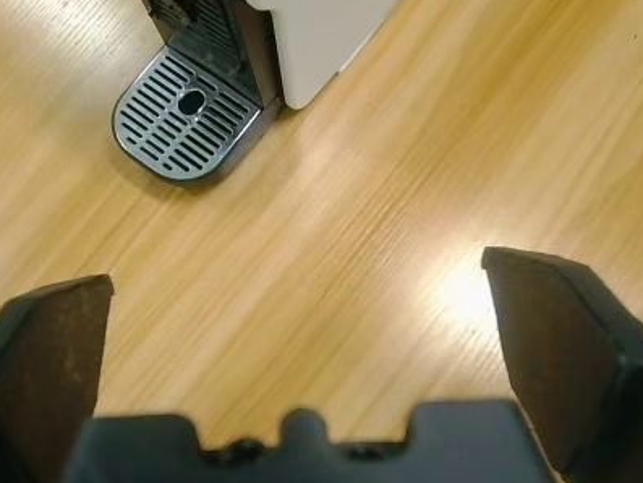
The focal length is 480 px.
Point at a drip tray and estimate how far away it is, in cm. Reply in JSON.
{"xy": [178, 120], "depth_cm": 31.1}
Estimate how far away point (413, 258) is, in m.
0.31
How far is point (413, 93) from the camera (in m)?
0.33
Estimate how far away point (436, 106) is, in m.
0.33
